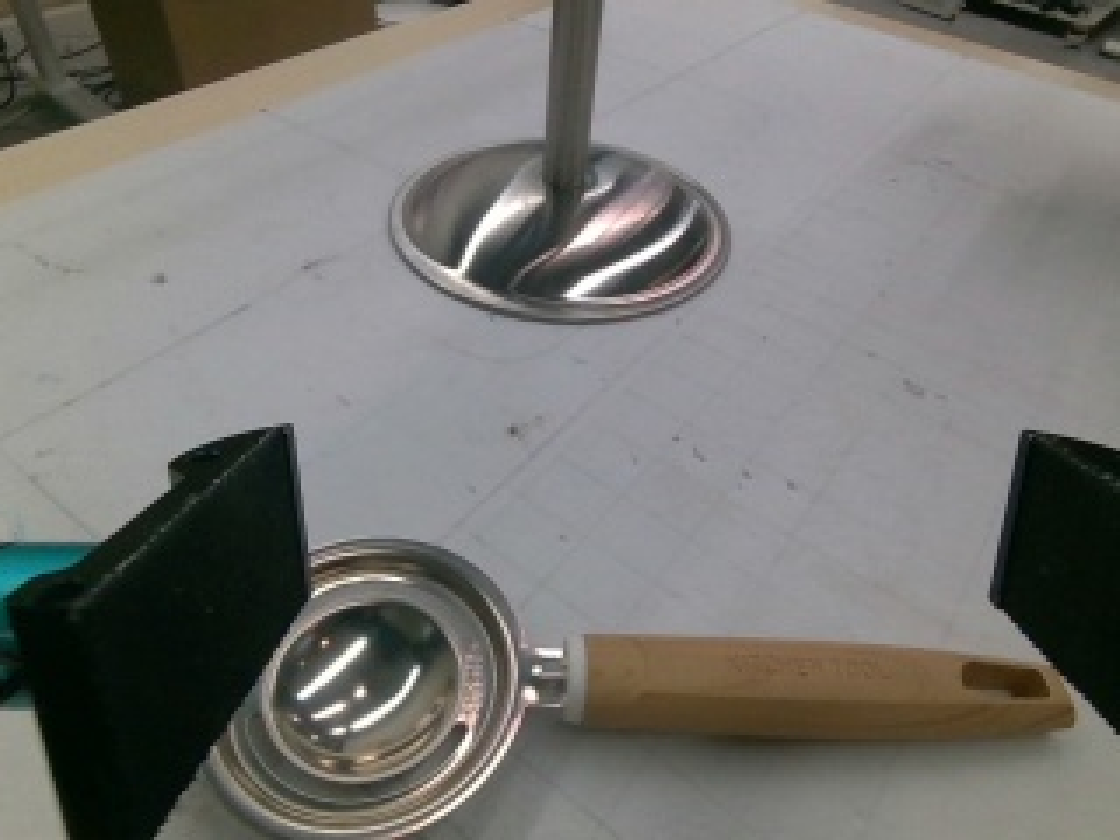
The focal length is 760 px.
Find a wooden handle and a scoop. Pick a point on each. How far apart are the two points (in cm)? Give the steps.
Wooden handle: at (670, 684), depth ≈ 16.5 cm
Scoop: at (369, 733), depth ≈ 16.1 cm
Difference across the image ≈ 6.5 cm
Depth difference = 16.5 − 16.1 = 0.4 cm
Straight-line distance = √(difference across the image² + depth difference²) = √(6.5² + 0.4²) = 6.5 cm
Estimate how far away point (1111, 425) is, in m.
0.268
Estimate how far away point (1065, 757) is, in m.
0.177
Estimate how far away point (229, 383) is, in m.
0.245
